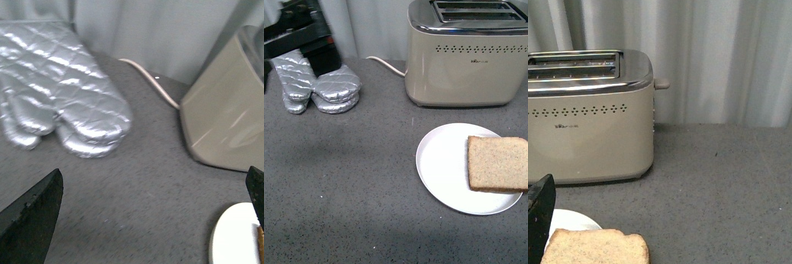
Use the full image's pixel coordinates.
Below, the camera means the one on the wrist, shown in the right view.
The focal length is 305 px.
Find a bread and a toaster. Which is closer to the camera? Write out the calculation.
Bread: pixel (596, 263), depth ~ 35.3 cm
Toaster: pixel (568, 119), depth ~ 42.6 cm
Compare the depths: 35.3 < 42.6
Closer to the camera: bread
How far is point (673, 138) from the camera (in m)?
0.62
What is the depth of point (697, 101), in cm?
67.9
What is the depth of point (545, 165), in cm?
46.7
